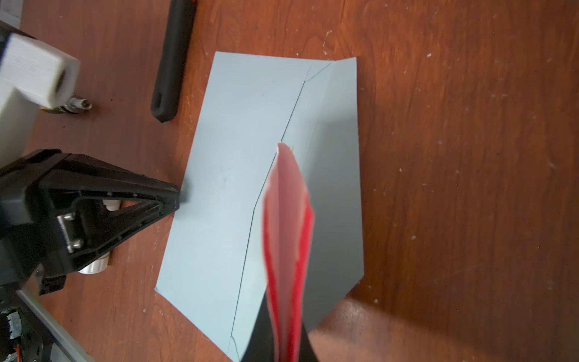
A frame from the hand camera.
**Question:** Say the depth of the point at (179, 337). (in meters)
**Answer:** 0.185 meters.

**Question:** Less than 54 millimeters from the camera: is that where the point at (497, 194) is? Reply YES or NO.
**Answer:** NO.

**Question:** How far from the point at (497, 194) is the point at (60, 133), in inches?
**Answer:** 19.6 inches.

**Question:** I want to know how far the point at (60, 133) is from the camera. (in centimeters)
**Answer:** 31.4 centimeters.

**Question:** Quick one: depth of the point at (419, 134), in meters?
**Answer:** 0.118 meters.

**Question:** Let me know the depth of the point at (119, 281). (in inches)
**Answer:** 9.0 inches.

